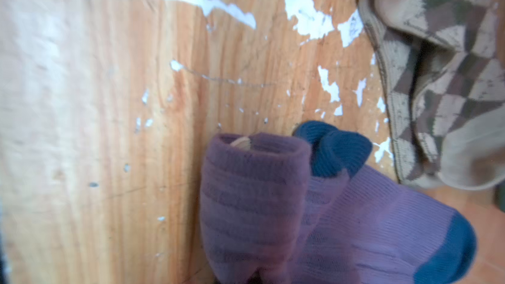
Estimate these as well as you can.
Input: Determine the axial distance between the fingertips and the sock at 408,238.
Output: approximately 0.046 m
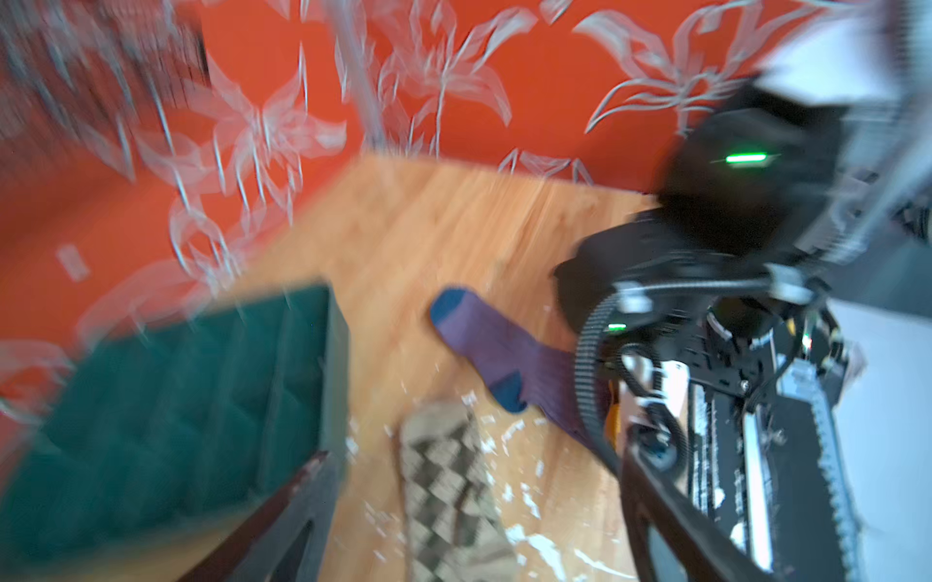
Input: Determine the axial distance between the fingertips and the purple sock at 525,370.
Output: approximately 0.254 m
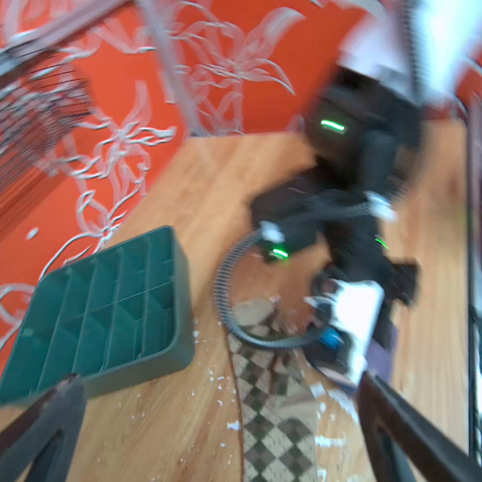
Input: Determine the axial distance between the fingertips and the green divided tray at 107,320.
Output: approximately 0.303 m
